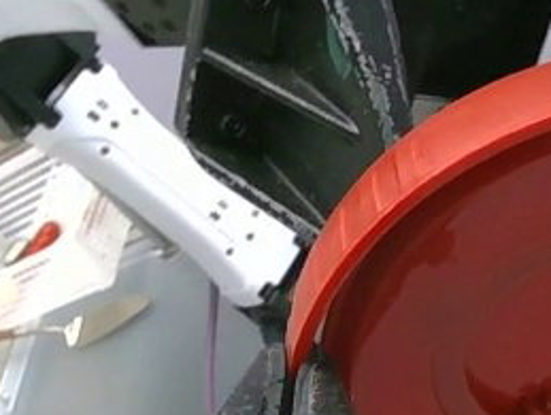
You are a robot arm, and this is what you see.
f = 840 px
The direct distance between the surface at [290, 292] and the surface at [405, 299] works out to forty-six centimetres.
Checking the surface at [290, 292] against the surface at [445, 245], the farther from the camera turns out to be the surface at [290, 292].
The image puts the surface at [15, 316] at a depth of one hundred ten centimetres.
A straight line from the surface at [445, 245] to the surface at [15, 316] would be one hundred four centimetres long.
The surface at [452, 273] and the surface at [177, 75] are seventy-seven centimetres apart.
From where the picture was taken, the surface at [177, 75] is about eighty-eight centimetres away.
